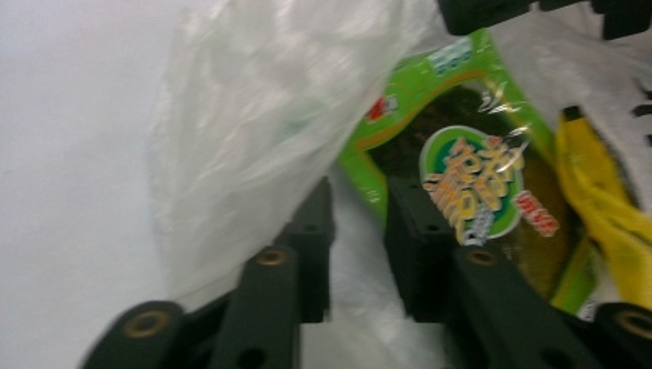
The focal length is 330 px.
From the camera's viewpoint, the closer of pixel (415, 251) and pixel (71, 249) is pixel (415, 251).
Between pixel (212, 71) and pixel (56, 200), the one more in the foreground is pixel (56, 200).
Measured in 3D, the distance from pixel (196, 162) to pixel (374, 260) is 7.9 cm.
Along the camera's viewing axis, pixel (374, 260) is 13.7 cm out.
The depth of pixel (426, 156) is 14.0 cm.
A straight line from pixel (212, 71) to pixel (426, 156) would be 9.9 cm long.
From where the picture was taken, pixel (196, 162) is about 11.9 cm away.
